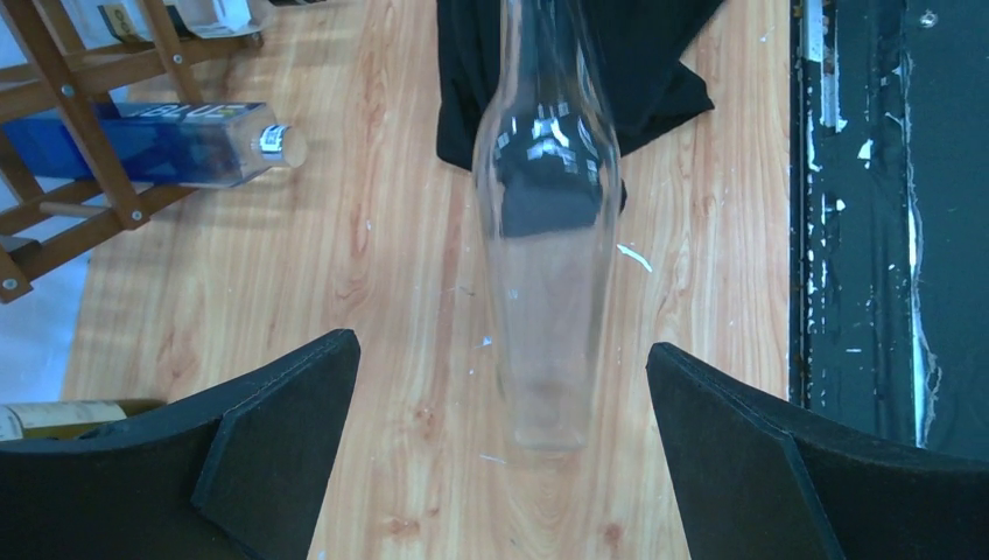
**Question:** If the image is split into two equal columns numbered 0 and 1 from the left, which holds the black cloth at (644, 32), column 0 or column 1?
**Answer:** column 1

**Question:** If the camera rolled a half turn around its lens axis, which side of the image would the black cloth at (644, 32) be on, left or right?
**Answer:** left

